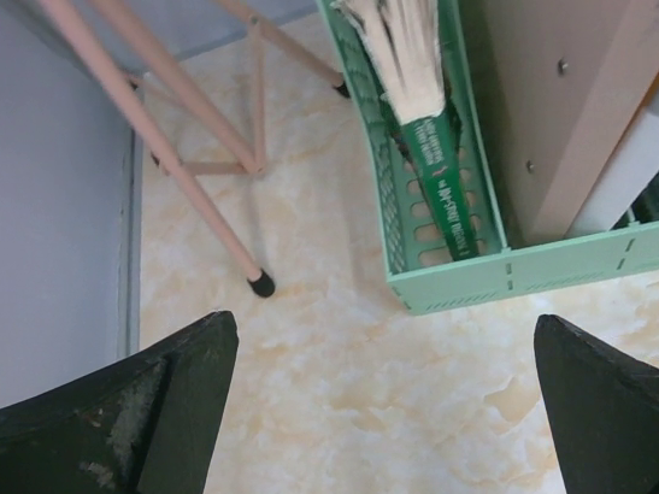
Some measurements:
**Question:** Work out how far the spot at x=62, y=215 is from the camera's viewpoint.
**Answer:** 54.1 cm.

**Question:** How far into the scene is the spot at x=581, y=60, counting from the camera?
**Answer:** 22.0 cm.

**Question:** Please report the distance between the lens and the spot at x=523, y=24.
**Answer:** 28.1 cm.

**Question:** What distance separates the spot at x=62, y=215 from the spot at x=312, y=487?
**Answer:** 36.0 cm.

